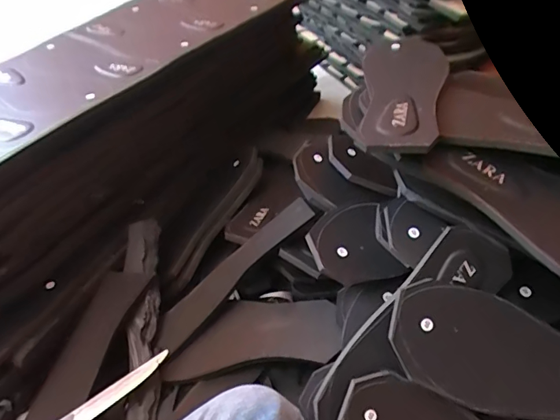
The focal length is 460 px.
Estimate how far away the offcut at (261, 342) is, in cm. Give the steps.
Edge pixels: (163, 368), (340, 345)
True span ≈ 21.6 cm
Span in the image = √((340 − 163)² + (368 − 345)²) = 178 px
Distance = focal length × true span ÷ span in the image = 460 × 21.6 ÷ 178 = 55.8 cm
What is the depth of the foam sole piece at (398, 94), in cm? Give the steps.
Edge pixels: (407, 37), (407, 152)
True span ≈ 13.0 cm
Span in the image = 152 − 37 = 115 px
Distance = focal length × true span ÷ span in the image = 460 × 13.0 ÷ 115 = 52.0 cm
